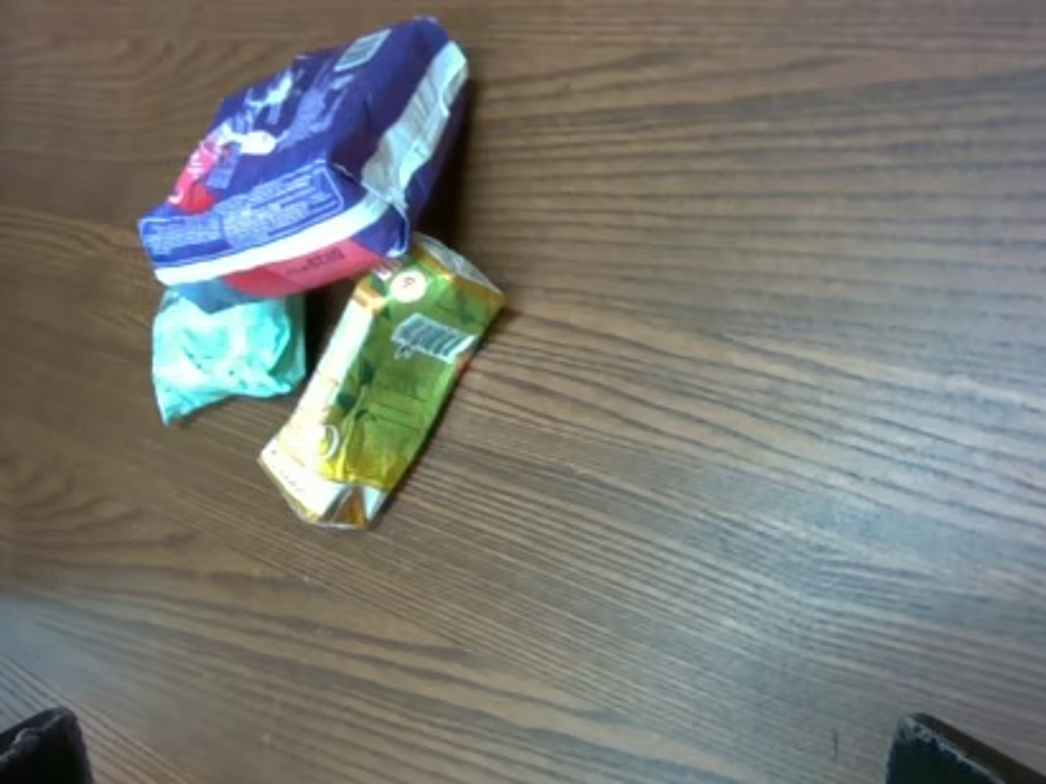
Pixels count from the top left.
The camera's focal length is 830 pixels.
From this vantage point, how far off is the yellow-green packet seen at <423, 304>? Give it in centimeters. 35.1 cm
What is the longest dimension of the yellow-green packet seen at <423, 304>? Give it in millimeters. 134 mm
